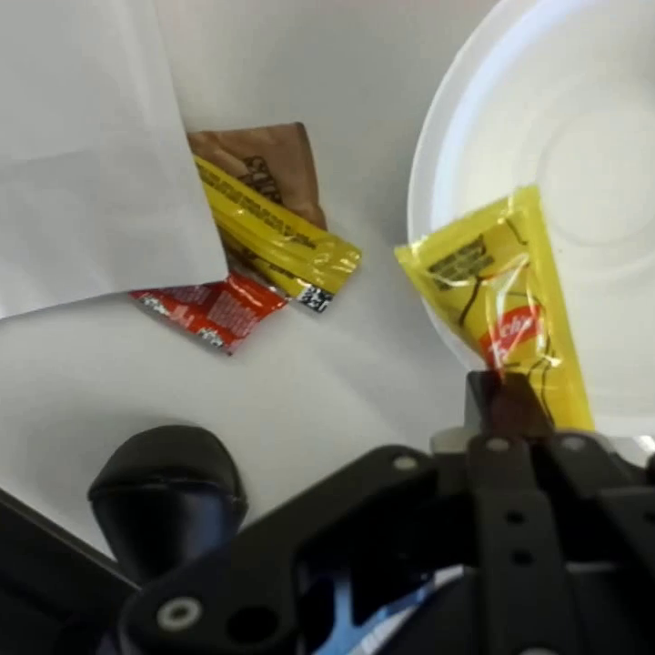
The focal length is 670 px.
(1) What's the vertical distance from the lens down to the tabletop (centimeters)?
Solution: 24.3 centimeters
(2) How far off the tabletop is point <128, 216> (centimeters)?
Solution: 1.9 centimeters
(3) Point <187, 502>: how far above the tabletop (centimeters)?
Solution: 4.2 centimeters
